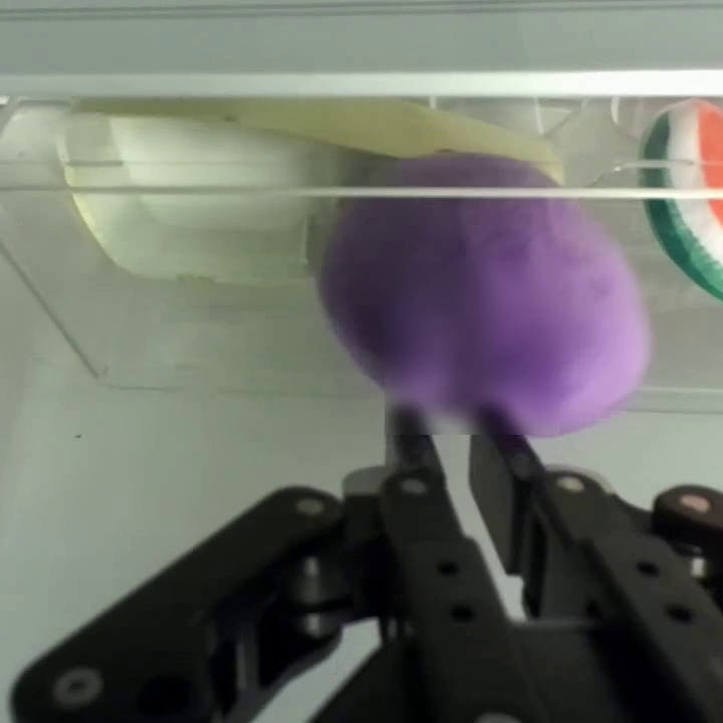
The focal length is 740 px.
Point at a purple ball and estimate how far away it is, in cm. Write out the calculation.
Location: (481, 292)
Endpoints: (327, 315), (646, 318)
Apparent size = √((646 - 327)² + (318 - 315)²) = 319 px
Real size ≈ 7.5 cm
Depth = focal length × real size / apparent size = 740 × 7.5 / 319 = 17.4 cm
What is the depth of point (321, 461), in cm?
26.5
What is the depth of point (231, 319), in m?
0.29
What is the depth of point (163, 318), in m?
0.28
